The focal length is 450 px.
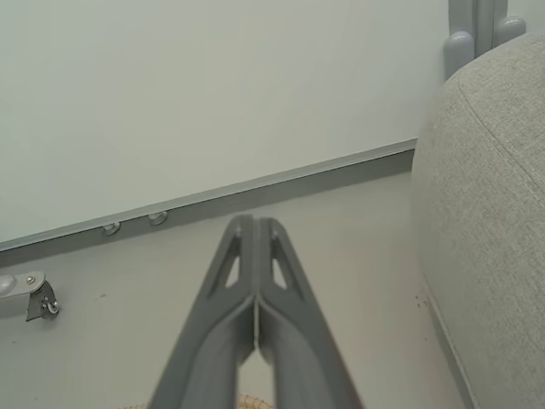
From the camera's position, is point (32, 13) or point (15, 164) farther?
point (15, 164)

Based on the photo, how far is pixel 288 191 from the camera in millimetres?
908

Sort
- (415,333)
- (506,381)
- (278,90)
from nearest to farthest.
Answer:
(506,381)
(415,333)
(278,90)

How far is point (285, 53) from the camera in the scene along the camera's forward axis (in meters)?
0.679

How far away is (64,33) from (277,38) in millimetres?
311

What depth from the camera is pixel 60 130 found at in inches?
29.19

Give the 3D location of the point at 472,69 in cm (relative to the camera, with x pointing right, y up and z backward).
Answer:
(17.1, 11.6, -40.3)

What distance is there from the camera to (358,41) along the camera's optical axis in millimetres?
675

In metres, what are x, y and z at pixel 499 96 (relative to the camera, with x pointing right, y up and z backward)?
(0.168, 0.080, -0.349)

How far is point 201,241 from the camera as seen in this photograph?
0.869 metres

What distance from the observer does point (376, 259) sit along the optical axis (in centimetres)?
72.0

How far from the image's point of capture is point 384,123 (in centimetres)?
75.9

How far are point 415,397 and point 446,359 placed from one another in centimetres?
6.6

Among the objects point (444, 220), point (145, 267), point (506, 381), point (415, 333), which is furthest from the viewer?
point (145, 267)

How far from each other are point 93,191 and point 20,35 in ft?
0.954

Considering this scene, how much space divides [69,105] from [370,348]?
1.950ft

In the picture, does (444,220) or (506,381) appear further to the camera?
(444,220)

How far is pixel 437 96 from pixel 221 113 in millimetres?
386

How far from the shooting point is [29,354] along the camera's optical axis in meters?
0.761

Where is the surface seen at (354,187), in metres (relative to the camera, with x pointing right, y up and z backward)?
(0.154, 0.032, -0.864)

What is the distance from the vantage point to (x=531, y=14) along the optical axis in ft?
2.175

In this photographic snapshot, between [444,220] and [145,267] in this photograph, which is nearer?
[444,220]

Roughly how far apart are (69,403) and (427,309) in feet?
1.837
